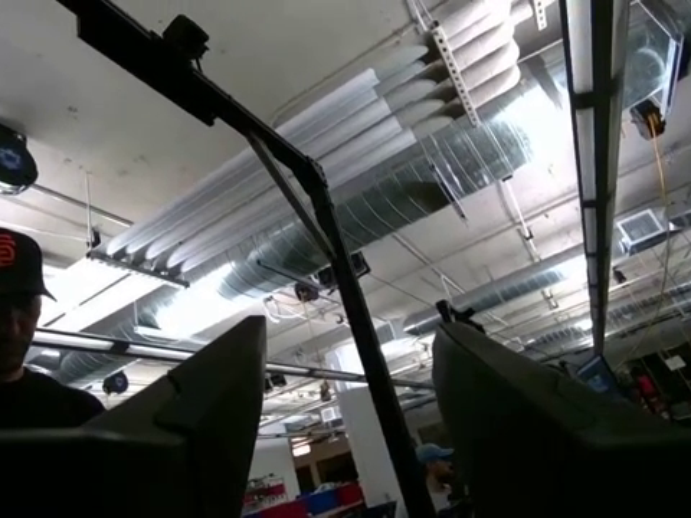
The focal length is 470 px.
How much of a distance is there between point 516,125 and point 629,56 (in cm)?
61.4

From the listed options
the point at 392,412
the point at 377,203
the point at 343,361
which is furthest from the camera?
the point at 343,361

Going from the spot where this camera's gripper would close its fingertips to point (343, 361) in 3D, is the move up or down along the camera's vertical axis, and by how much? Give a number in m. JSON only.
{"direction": "down", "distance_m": 1.274}

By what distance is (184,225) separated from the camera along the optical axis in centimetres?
259.7

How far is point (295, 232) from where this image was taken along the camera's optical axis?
3111mm

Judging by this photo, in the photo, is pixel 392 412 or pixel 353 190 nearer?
pixel 392 412

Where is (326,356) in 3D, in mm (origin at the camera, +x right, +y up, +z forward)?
(-258, -1243, 6001)

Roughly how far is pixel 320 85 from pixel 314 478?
4.819 m

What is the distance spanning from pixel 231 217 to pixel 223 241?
0.803ft

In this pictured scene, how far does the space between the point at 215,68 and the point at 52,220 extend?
1.555 m

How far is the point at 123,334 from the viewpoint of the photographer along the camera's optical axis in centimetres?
348.0

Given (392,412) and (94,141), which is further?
(94,141)

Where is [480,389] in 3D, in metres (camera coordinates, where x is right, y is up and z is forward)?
(0.023, -0.023, 0.084)

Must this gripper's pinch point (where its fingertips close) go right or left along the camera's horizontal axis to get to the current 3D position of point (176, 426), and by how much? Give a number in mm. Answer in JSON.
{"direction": "left", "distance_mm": 23}

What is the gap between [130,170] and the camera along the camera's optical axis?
9.157ft

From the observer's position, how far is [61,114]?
7.476 ft

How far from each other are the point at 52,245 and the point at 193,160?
4.000ft

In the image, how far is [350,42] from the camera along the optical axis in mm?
2474

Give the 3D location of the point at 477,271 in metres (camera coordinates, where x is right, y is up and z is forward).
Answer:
(1.486, -0.137, 5.447)

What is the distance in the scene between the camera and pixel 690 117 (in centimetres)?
381.7

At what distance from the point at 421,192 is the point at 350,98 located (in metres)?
1.026

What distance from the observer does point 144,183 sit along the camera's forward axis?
2937 millimetres

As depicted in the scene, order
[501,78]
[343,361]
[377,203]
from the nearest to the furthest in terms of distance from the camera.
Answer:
[501,78], [377,203], [343,361]

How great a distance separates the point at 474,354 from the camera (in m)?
0.087

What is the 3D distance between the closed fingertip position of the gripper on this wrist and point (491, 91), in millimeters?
2460

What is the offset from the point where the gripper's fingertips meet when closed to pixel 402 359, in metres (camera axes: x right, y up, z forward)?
(0.720, -1.270, 6.001)

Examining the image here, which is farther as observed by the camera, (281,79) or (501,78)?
(281,79)
